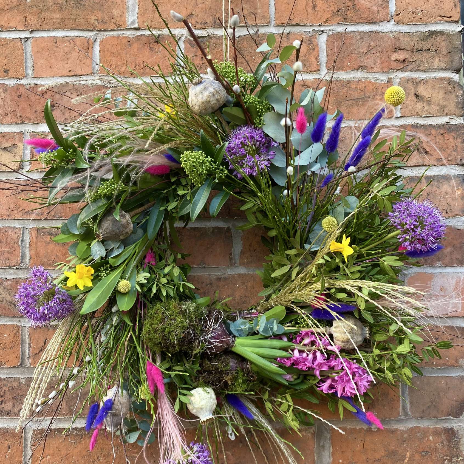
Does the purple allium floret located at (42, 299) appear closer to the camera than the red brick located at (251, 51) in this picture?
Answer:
Yes
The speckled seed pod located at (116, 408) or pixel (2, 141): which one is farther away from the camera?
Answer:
Pixel (2, 141) is further.
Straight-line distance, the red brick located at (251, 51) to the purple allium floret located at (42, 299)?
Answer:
Just about 50.8 cm.
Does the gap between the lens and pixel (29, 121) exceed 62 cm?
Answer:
Yes
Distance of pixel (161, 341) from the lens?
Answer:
Maybe 79.1 cm.
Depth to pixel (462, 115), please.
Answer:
Depth: 94.7 cm.
